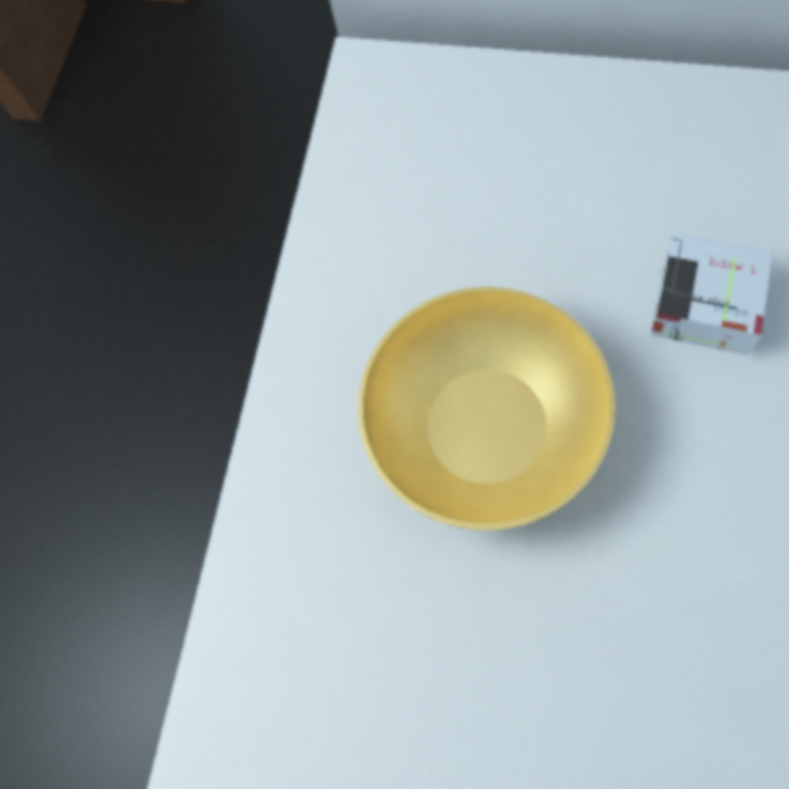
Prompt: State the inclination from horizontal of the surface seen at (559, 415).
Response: 36 deg.

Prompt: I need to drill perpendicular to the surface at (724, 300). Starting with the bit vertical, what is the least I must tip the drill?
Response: 0 deg.

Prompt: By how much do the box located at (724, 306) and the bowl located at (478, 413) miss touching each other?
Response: 7.7 cm.

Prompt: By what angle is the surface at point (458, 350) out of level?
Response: 39 deg.

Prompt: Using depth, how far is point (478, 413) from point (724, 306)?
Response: 26.2 cm.

